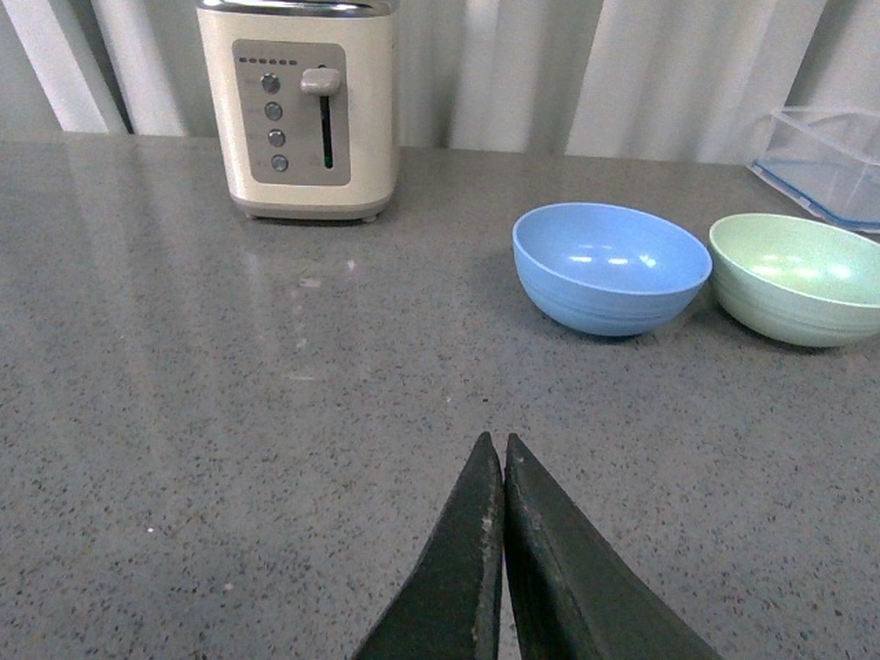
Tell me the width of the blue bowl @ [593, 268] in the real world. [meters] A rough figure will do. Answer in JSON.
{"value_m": 0.13}

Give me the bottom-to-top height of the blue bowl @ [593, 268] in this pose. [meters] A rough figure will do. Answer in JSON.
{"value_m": 0.06}

